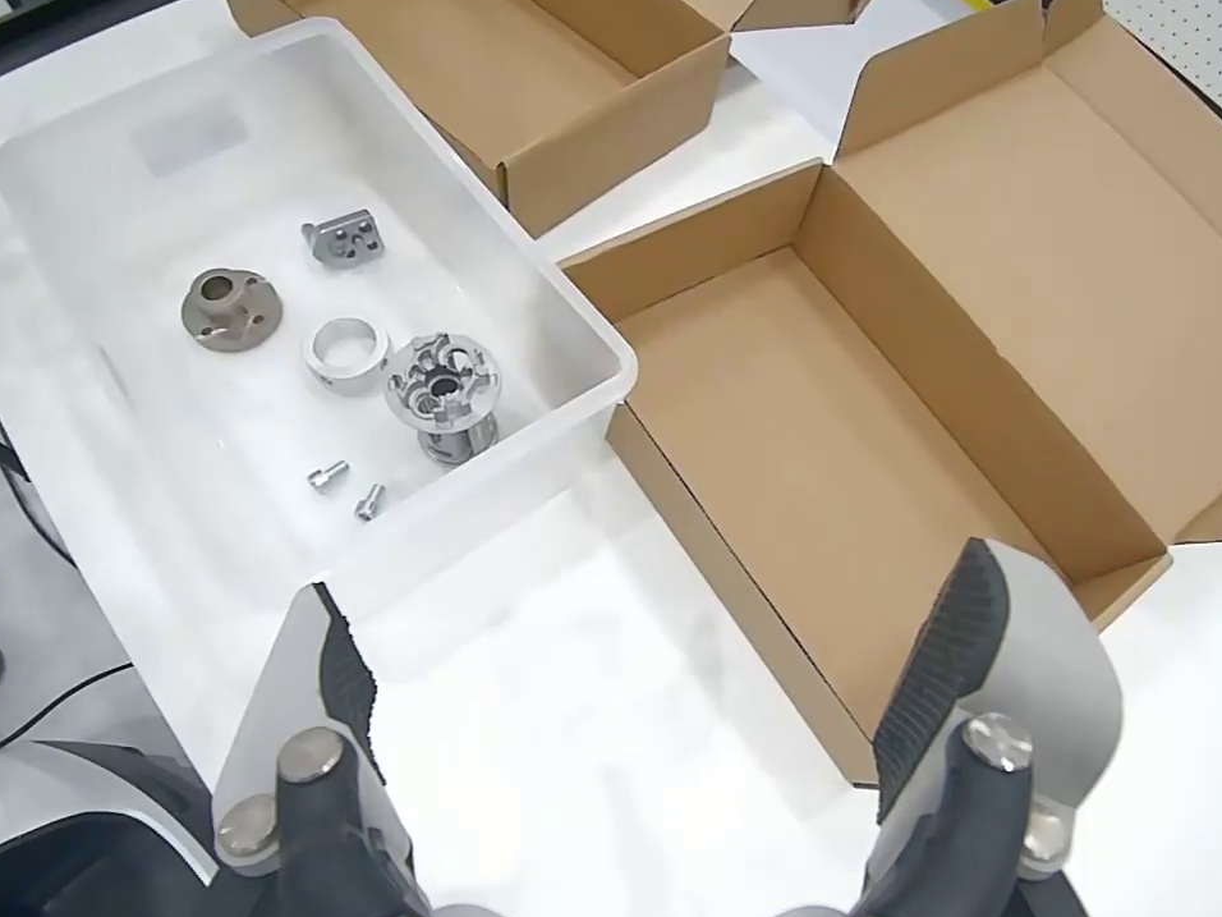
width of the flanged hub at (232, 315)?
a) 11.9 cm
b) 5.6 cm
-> b) 5.6 cm
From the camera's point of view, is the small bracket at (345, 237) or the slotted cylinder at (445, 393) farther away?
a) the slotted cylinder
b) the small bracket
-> b) the small bracket
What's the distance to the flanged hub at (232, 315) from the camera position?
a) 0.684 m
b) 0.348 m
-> b) 0.348 m
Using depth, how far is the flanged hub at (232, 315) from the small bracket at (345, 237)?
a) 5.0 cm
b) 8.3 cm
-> b) 8.3 cm
